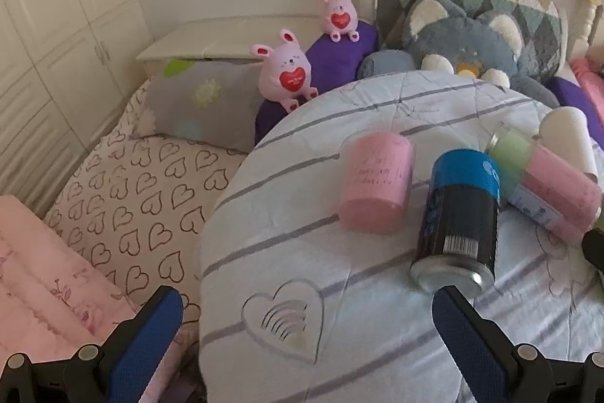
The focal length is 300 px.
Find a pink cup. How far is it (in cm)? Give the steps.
Pixel: (381, 159)
Opposite edges: (371, 232), (383, 131)
Span in pixels = sqrt((383 - 371)^2 + (232 - 131)^2) = 102 px
True span: about 8.3 cm
Distance from the camera = focal length * true span / span in pixels = 300 * 8.3 / 102 = 24.4 cm
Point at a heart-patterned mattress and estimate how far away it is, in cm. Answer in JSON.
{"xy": [332, 377], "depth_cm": 18.6}
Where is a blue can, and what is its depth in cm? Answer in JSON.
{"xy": [457, 238], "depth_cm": 17.9}
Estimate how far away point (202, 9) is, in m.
1.305
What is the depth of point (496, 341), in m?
0.069
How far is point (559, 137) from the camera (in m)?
0.244
